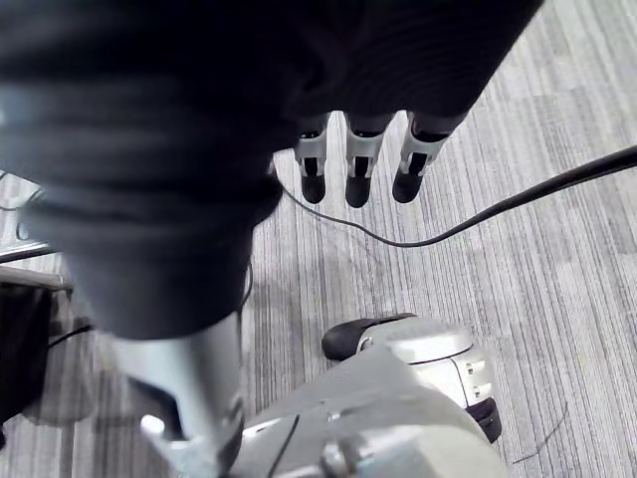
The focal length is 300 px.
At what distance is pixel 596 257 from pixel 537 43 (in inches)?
17.45

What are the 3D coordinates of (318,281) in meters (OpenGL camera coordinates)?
(0.016, -0.062, -0.602)

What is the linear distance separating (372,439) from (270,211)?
0.140 metres

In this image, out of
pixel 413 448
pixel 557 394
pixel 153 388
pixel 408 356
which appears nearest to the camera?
pixel 153 388

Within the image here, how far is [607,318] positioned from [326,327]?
18.40 inches

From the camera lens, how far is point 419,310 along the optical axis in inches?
21.65

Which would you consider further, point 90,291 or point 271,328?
point 271,328

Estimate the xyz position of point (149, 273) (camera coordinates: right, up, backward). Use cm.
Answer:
(-3.6, -0.5, -6.7)

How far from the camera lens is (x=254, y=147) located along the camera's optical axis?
0.057m

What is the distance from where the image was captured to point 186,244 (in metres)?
0.062

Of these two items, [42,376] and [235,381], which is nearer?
[235,381]

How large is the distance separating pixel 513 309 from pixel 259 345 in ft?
1.529

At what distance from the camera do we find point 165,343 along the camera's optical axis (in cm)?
7.7

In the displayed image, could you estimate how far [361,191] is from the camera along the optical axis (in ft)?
0.591

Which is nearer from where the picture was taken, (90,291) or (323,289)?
(90,291)

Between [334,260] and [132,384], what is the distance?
528 mm

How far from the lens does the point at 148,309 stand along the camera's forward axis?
0.236 ft

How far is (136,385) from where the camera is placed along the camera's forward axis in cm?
8.5

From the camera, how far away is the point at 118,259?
0.063m

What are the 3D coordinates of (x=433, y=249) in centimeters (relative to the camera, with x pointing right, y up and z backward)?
(23.2, 0.2, -57.0)

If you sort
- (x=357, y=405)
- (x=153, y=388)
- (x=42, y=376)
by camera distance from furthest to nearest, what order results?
(x=42, y=376)
(x=357, y=405)
(x=153, y=388)

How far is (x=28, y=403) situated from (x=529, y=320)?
3.313 ft

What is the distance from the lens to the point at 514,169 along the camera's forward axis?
56.9 centimetres
